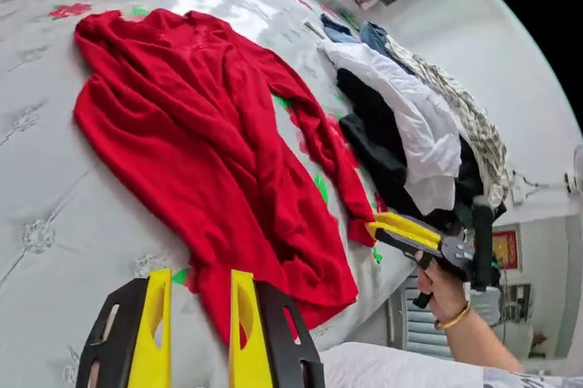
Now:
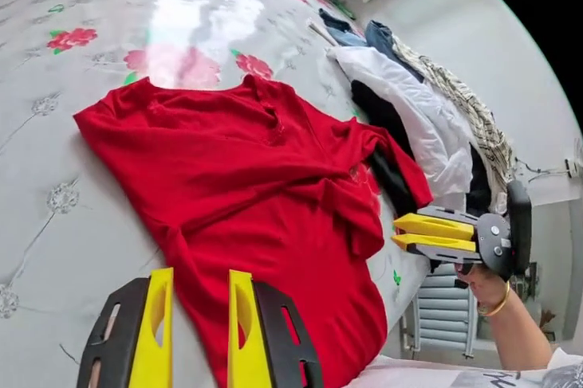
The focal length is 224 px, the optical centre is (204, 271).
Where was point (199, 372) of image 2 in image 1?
hidden
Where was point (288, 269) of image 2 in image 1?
[238, 207]
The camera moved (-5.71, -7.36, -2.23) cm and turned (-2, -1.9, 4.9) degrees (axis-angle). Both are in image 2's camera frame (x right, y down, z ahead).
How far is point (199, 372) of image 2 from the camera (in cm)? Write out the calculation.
In image 1: hidden, so can't triangulate
Estimated depth: about 20.1 cm
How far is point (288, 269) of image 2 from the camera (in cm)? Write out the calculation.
In image 1: (238, 207)
Lens distortion: small
Corrected for the turn = (238, 207) rotated by (2, 1.9, -4.9) degrees = (240, 195)
Parallax in y = 195 - 269 = -74 px
Pixels from centre = 195 - 271 = -76 px
Depth = (focal length * move down - pixels from centre * move ahead) / parallax = (224 * (-7.36) - (-76) * (-2.23)) / (-74) = (-1648.64 - 169.48) / (-74) = -1818.12 / (-74) = 24.6 cm
